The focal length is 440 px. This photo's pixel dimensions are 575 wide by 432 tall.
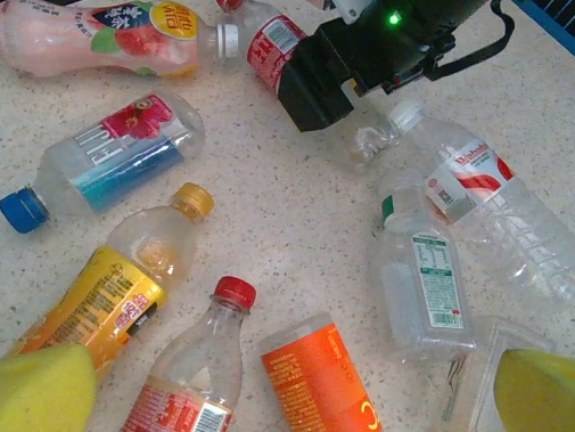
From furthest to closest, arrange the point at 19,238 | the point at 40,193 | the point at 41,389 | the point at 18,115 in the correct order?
the point at 18,115 → the point at 19,238 → the point at 40,193 → the point at 41,389

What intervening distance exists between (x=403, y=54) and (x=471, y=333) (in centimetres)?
20.3

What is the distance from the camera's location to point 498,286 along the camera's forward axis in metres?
0.405

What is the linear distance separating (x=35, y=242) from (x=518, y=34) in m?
0.594

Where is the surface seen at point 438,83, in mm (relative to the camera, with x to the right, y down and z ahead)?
(171, -149, 497)

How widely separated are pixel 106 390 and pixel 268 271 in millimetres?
149

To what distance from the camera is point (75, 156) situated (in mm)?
327

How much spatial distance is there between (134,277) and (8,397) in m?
0.234

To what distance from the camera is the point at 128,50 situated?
1.253 ft

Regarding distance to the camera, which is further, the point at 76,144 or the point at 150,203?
the point at 150,203

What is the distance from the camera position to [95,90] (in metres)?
0.419

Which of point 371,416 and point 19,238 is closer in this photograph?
point 371,416

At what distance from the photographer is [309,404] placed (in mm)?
284

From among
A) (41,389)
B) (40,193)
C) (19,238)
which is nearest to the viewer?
(41,389)

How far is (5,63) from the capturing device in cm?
41.5

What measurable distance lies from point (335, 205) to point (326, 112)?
100mm

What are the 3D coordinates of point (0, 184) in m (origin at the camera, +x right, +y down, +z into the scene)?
(-0.240, -0.027, 0.367)

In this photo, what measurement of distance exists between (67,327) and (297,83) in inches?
9.28

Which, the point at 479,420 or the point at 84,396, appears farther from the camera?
the point at 479,420

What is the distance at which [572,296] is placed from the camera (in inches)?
14.45

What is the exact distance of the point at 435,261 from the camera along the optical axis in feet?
1.105

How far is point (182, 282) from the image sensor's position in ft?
1.179

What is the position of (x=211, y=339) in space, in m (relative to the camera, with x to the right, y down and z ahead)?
(-0.051, 0.083, 0.299)
